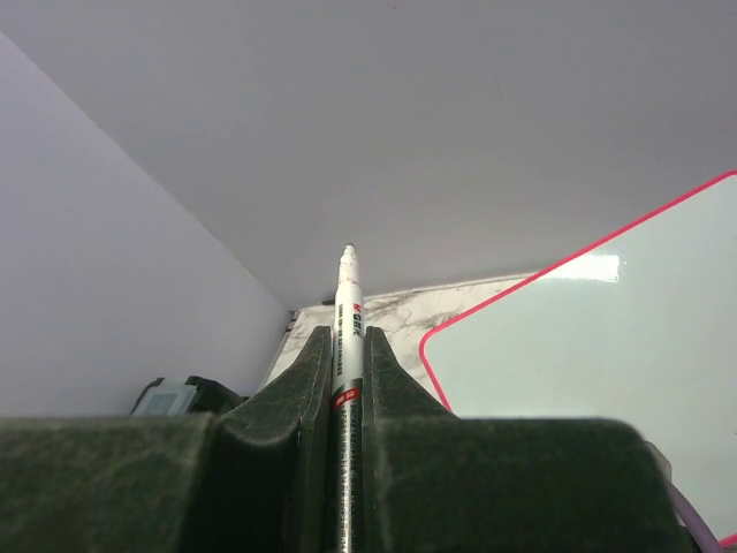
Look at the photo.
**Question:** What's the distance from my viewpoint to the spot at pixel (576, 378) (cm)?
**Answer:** Approx. 47.5cm.

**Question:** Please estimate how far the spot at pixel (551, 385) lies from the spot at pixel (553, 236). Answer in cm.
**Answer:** Approx. 30.7cm.

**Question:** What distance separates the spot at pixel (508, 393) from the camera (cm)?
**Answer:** Approx. 49.0cm.

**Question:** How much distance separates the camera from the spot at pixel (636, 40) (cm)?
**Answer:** Approx. 47.5cm.

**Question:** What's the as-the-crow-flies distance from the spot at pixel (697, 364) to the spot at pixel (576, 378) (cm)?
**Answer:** Approx. 11.5cm.

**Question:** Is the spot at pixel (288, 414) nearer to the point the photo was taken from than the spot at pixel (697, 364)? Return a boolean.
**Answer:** True

